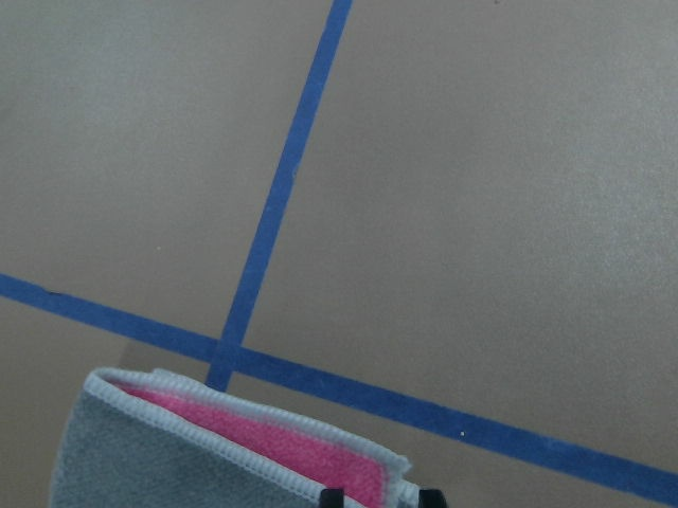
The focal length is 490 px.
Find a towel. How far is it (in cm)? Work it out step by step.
Pixel: (154, 439)
Edge pixels: (63, 438), (363, 438)
Size in the image = 363 - 63 = 300 px
Physical size: about 11.0 cm
Depth = focal length * physical size / size in the image = 490 * 11.0 / 300 = 18.0 cm
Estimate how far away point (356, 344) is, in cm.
19.0
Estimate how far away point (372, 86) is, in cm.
22.6
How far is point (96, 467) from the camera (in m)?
0.176
